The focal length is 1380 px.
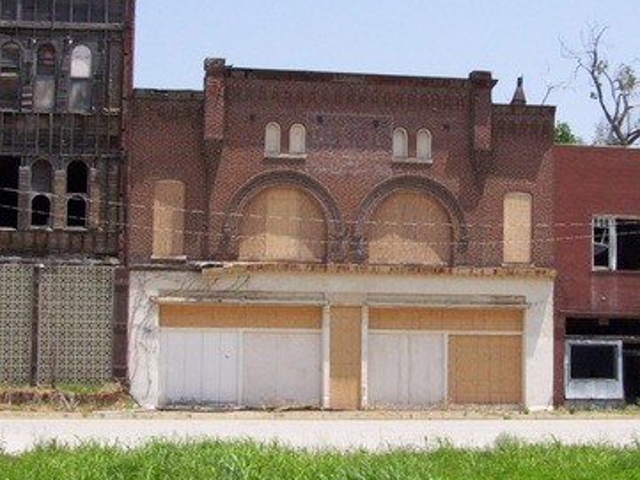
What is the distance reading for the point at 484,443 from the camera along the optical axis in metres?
25.4

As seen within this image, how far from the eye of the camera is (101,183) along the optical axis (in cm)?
4372

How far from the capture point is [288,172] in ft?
144

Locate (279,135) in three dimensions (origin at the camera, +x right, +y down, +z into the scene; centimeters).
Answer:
(-129, -334, 4403)

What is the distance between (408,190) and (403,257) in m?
2.19

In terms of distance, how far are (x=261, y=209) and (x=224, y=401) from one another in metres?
6.16

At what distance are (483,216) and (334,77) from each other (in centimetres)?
664

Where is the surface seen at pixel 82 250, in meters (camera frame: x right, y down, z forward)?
(-7.39, 0.33, 43.35)

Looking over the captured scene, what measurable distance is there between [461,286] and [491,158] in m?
4.34

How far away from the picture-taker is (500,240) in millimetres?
44798

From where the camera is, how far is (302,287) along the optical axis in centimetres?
4350

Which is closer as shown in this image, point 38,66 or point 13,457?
point 13,457

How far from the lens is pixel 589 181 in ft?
149

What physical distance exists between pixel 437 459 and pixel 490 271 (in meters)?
23.7

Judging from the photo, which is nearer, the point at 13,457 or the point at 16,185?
the point at 13,457

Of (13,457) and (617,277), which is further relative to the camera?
(617,277)

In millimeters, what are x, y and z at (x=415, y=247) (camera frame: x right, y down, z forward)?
(3120, 230, 44623)

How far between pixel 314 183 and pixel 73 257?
7.88 meters

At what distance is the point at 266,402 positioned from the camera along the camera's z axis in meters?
42.9

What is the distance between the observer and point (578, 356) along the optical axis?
45.3 metres

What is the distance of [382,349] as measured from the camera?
44.0m
